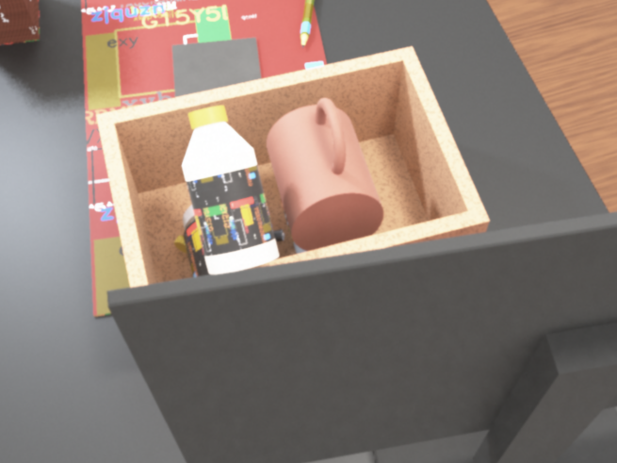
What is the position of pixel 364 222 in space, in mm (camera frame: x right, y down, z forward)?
(48, -8, 741)

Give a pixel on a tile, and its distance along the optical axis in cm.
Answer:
(214, 65), 95.3 cm

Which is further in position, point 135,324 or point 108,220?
point 108,220

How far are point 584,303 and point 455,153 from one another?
304 millimetres

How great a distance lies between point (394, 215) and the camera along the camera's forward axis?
0.856 metres

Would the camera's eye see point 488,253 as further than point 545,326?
No

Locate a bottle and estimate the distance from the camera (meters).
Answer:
(227, 195), 0.682 meters

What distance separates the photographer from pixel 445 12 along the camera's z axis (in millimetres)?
999

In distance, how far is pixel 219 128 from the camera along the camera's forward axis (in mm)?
693

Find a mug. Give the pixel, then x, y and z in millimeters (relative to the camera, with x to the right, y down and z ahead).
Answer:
[323,177], at (13, -45, 714)

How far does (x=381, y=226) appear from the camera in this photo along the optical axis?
0.849 meters

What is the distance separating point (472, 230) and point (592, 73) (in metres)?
1.282

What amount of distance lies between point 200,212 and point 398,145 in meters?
0.282

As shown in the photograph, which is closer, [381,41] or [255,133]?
[255,133]

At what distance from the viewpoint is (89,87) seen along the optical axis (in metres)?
0.943

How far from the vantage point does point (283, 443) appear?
59.9cm

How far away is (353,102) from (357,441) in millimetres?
352

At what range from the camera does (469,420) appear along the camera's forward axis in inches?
24.83

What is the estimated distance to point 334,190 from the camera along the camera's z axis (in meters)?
0.704

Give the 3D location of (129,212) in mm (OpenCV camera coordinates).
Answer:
(-150, -16, 723)
